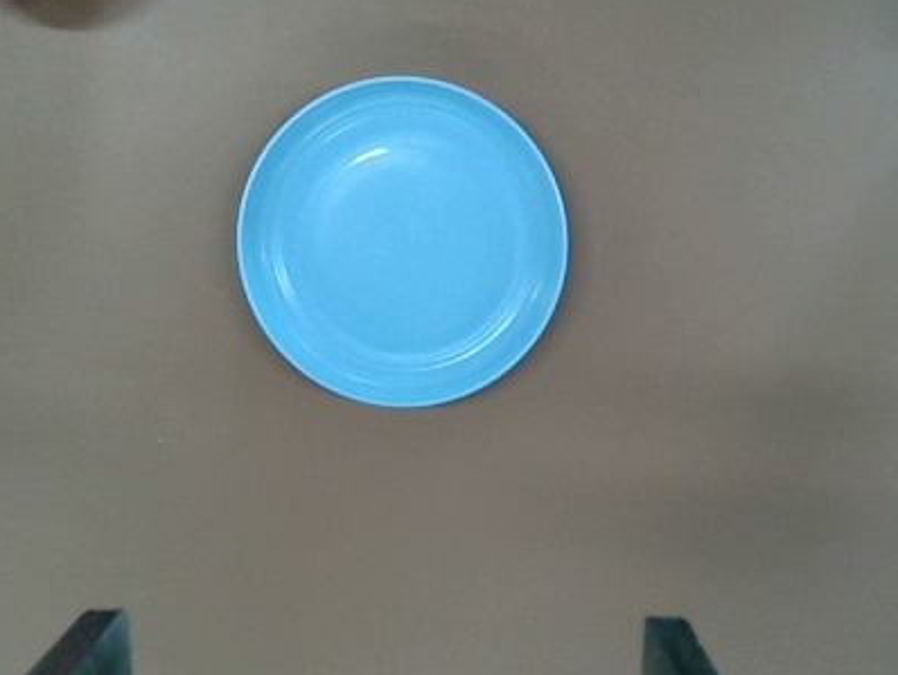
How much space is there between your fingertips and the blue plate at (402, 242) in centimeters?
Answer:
Close to 39.7 cm.
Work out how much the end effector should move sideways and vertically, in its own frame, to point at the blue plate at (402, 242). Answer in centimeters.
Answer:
It's 1.6 cm to the left and 6.3 cm up.
